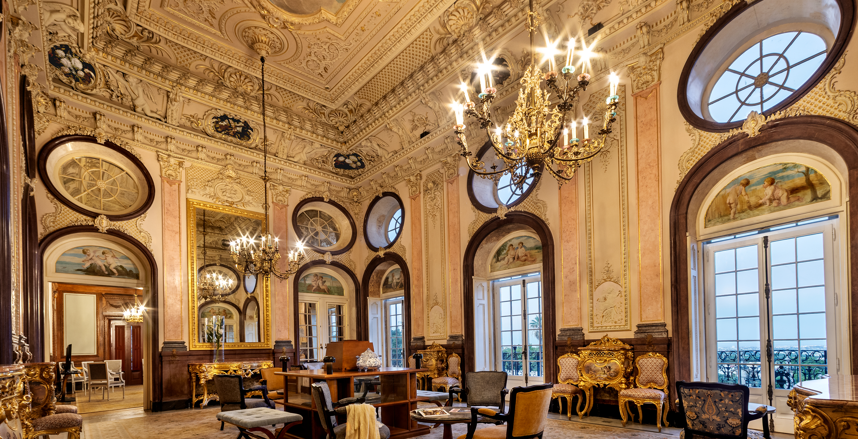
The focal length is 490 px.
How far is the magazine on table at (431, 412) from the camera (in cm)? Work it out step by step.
Edge pixels: (415, 412), (447, 412)
Actual size ≈ 32.4 cm
Size in pixels = 447 - 415 = 32 px
Distance from the camera = focal length * actual size / size in pixels = 490 * 32.4 / 32 = 496.1 cm
